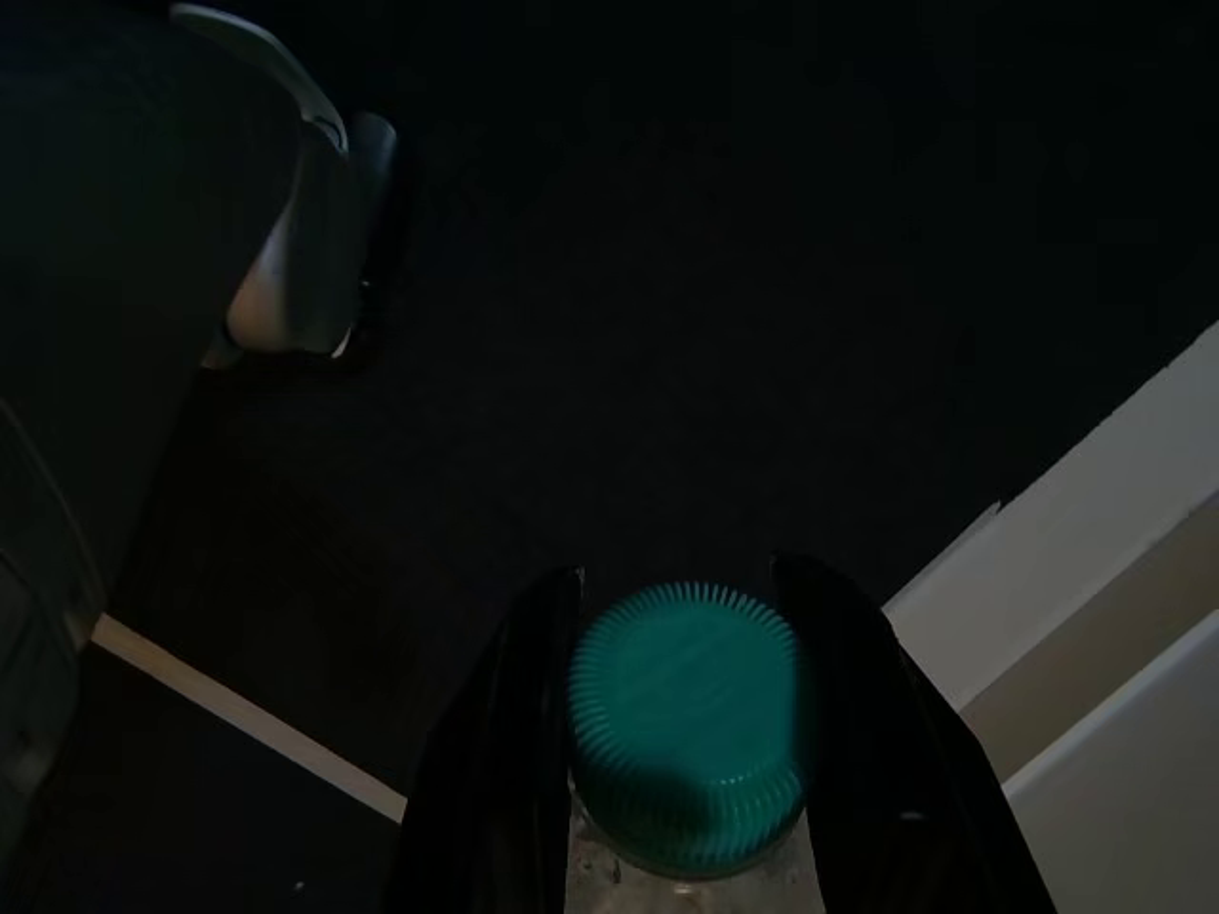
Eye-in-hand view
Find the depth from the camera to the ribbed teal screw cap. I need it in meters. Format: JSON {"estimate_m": 0.080}
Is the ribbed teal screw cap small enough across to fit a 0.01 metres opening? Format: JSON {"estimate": false}
